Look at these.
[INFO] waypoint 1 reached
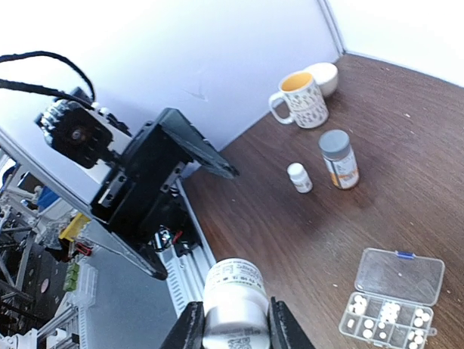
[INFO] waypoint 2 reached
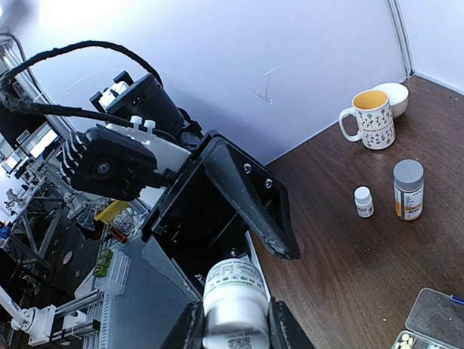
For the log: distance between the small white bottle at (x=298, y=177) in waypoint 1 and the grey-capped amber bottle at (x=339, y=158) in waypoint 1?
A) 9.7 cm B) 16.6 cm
A

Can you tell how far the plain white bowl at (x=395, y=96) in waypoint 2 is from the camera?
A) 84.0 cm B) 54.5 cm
B

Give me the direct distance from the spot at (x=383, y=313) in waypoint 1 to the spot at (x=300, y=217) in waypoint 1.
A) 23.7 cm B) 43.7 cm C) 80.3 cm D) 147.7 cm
A

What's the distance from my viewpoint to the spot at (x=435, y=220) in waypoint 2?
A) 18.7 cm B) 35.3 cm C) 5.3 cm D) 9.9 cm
B

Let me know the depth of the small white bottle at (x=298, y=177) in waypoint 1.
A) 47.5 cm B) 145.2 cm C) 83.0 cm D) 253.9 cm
A

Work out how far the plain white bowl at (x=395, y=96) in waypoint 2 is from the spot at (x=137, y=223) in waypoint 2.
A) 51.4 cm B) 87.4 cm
B

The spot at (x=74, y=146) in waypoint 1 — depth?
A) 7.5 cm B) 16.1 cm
B

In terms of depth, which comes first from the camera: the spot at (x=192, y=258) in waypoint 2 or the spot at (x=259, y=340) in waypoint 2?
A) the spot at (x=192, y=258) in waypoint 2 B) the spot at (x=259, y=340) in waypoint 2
B

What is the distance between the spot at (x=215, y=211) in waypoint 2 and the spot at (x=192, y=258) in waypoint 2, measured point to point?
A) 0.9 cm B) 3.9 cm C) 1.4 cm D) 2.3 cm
B

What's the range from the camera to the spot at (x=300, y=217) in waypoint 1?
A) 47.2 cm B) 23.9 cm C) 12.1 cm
A

